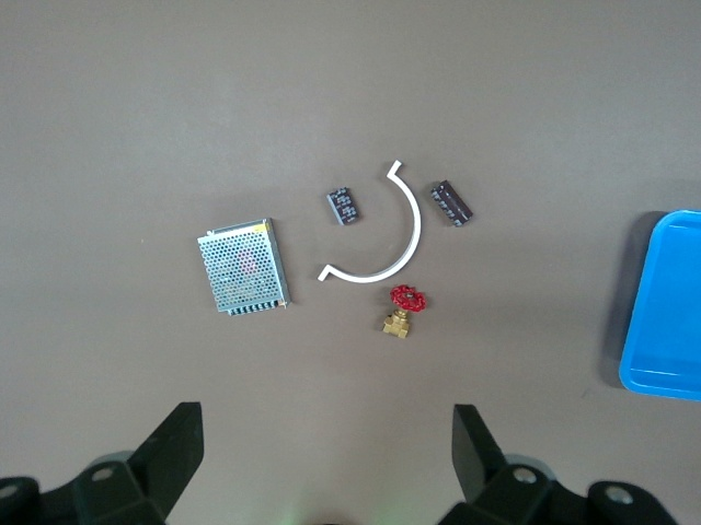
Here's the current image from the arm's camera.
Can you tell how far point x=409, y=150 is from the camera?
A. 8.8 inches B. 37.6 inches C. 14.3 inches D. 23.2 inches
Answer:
D.
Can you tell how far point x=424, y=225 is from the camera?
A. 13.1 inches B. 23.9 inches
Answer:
B.
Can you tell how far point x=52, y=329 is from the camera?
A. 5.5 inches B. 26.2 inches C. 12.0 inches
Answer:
B.
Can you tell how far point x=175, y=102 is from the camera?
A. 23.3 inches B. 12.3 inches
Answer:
A.
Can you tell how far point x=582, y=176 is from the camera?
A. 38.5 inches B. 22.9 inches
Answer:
B.
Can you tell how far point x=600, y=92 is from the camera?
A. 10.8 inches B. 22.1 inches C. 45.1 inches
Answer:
B.
